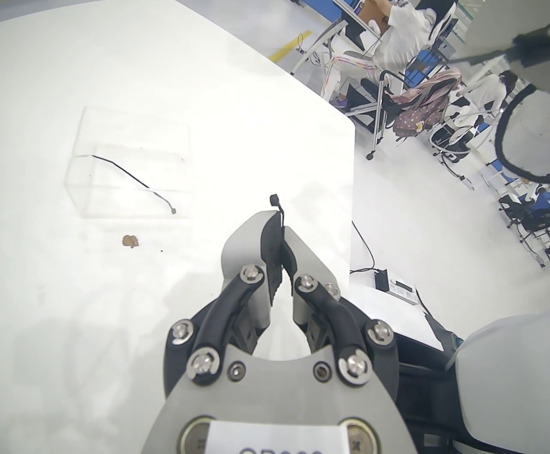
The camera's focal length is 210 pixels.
Between pixel x=135, y=50 and pixel x=417, y=380, the more distant from the lens is pixel x=417, y=380.
Between pixel x=445, y=181 and the small brown scrap at x=129, y=241, the greater distance from the camera belongs to pixel x=445, y=181.
The nearer to the camera, of pixel x=67, y=240 and pixel x=342, y=182, is pixel x=67, y=240.
The distance from the camera to pixel x=116, y=188 is 195 mm.
The camera depth at pixel x=142, y=269 is 173 mm.
